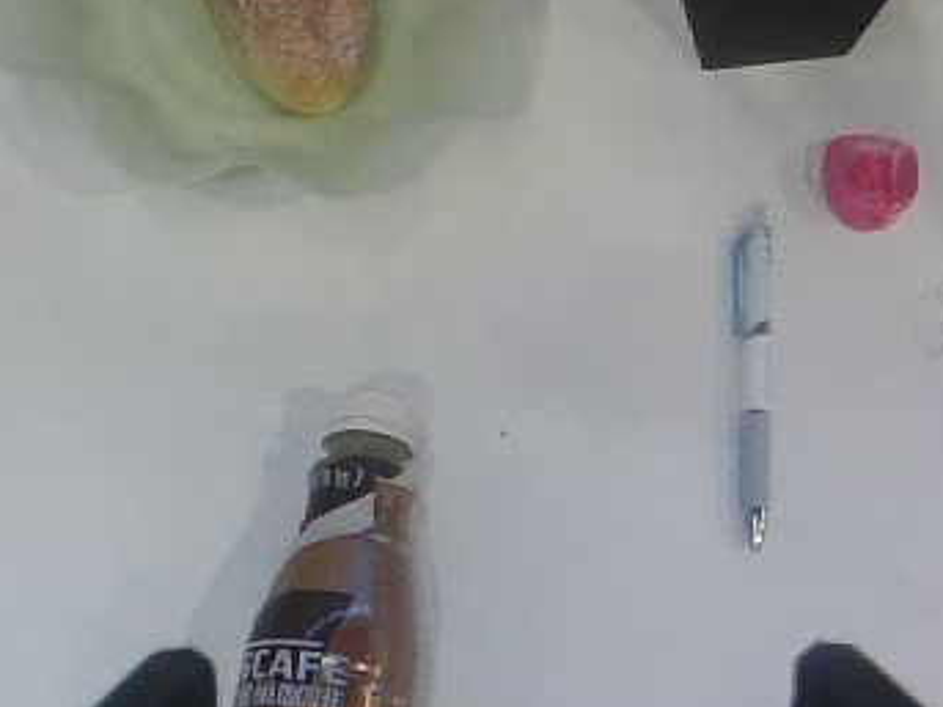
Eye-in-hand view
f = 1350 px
the pink sharpener breadth: 3.8 cm
the pink sharpener depth from viewpoint: 57.0 cm
